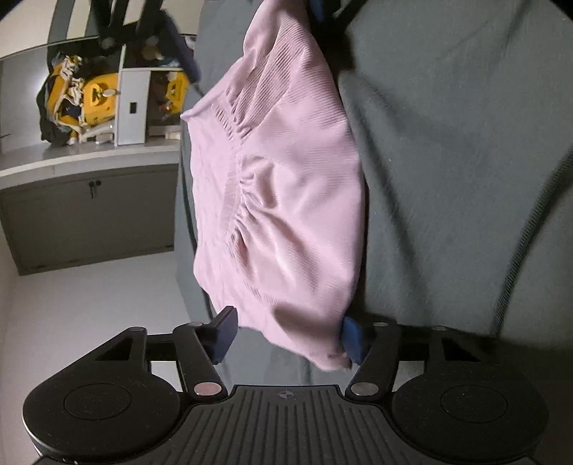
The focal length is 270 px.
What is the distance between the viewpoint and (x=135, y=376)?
5.7 cm

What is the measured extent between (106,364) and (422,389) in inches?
3.44

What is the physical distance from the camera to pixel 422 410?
1.81 inches

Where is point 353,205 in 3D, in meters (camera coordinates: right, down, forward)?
(0.032, -0.018, 0.116)

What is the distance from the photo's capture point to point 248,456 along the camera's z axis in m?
0.04

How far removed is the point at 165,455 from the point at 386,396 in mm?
55

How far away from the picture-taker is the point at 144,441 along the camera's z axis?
3.6 centimetres

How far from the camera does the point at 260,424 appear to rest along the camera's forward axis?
48 mm

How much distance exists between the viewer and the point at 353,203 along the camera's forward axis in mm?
116

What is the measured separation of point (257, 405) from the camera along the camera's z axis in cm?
5.4

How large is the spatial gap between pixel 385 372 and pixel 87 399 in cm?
8.1

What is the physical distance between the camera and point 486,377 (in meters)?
0.05

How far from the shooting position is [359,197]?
115mm

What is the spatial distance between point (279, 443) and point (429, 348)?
0.200 ft

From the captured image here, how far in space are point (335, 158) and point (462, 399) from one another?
109mm

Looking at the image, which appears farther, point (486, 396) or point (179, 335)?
point (179, 335)

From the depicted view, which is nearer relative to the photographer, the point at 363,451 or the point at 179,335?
the point at 363,451

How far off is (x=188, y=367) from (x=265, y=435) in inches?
1.35

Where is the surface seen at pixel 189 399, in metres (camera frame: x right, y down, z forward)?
(-0.024, 0.040, 0.057)

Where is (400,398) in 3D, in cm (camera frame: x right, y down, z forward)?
(2.9, 3.8, 5.2)
